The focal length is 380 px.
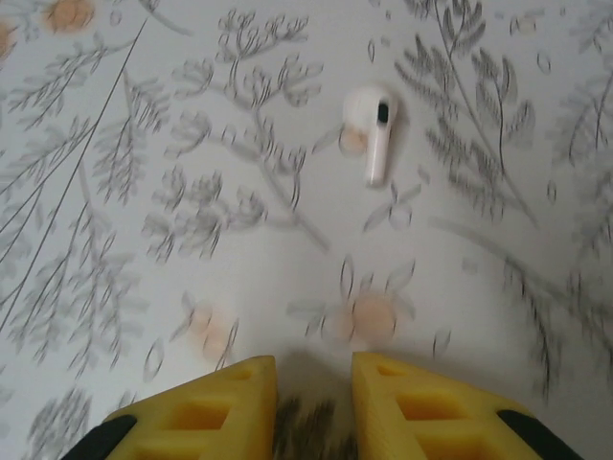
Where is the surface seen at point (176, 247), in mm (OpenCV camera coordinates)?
(-40, 5, 112)

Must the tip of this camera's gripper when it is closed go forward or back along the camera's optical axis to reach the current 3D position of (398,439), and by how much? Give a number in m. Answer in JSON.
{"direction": "back", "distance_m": 0.037}

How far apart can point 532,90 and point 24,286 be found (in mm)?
170

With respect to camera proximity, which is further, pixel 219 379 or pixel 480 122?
pixel 480 122

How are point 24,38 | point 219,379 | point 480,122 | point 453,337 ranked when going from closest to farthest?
1. point 219,379
2. point 453,337
3. point 480,122
4. point 24,38

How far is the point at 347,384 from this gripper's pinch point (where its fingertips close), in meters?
0.009

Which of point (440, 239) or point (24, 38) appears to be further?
point (24, 38)

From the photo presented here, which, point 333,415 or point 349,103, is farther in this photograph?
point 349,103

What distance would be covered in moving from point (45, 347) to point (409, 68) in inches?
5.60

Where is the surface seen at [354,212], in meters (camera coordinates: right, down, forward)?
(0.013, -0.005, 0.111)

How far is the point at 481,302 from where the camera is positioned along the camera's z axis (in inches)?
3.89

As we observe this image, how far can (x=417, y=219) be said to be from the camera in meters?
0.11

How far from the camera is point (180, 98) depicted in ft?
0.43

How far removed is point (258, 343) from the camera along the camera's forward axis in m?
0.10

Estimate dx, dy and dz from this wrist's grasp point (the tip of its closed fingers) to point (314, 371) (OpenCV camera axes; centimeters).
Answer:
(0.0, 0.1, 0.4)

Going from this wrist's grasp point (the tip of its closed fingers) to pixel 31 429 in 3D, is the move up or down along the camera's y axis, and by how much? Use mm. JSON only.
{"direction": "down", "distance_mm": 17}

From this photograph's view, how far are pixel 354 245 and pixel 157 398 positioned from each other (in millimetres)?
62

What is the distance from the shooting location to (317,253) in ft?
0.35

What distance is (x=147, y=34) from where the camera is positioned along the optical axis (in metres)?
0.14

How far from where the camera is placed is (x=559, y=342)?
94mm

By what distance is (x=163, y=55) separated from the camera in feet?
0.46

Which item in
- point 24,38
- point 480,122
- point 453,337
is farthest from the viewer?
point 24,38

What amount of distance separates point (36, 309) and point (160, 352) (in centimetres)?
4.2

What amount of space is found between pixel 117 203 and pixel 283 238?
56mm

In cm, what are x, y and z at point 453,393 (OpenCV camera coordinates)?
(2.7, 3.0, 6.9)

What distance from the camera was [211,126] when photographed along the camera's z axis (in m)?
0.13

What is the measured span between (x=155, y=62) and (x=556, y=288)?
15.1cm
